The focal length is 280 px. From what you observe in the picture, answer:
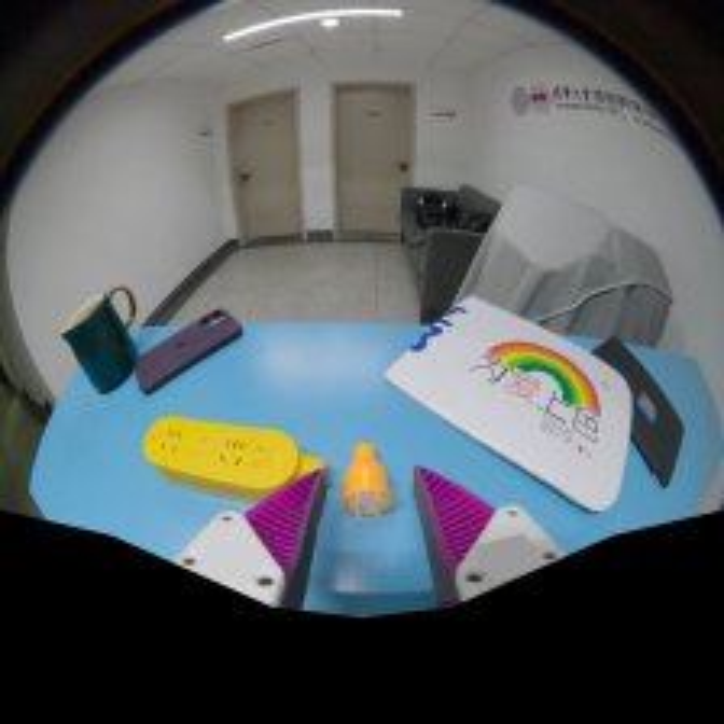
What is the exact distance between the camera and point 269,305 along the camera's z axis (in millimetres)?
2110

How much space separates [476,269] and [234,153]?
3335mm

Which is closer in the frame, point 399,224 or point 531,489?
point 531,489

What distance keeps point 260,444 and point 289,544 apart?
0.424ft

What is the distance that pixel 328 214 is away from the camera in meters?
3.074

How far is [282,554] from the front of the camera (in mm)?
79

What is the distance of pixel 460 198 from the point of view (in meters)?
2.543

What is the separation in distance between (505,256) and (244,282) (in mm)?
2373

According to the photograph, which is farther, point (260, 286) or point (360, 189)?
point (360, 189)

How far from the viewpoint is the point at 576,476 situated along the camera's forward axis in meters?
0.185

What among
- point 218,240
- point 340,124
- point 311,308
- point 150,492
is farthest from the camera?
point 218,240

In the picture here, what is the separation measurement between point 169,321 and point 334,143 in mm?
2555

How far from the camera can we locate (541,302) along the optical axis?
1.962 ft

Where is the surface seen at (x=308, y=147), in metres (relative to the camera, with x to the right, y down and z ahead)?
(-0.616, -2.449, 2.495)

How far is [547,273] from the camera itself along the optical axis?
1.776ft

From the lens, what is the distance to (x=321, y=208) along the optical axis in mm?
3018

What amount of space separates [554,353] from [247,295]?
237.0 centimetres

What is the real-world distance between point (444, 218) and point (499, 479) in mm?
2474

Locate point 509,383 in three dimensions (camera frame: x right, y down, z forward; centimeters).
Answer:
(16.1, 2.4, 28.1)

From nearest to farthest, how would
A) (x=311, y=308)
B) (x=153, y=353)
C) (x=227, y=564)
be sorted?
(x=227, y=564) → (x=153, y=353) → (x=311, y=308)

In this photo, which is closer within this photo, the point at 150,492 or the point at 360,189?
the point at 150,492

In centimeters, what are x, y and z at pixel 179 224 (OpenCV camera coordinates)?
(-182.8, -136.2, 212.2)

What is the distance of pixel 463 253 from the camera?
1.440 m
